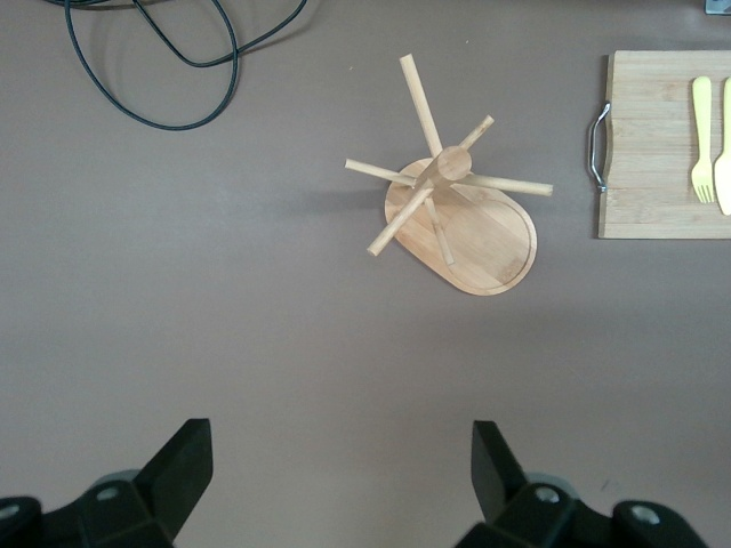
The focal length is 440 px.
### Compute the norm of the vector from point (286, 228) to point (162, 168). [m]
~0.183m

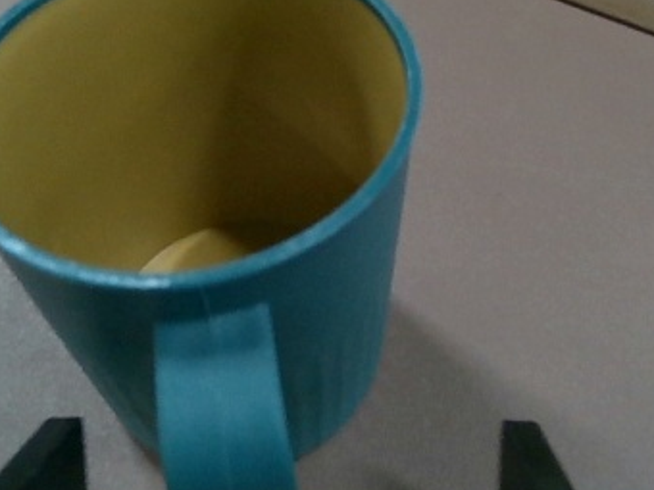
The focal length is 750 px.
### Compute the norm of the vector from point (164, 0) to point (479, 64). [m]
~0.145m

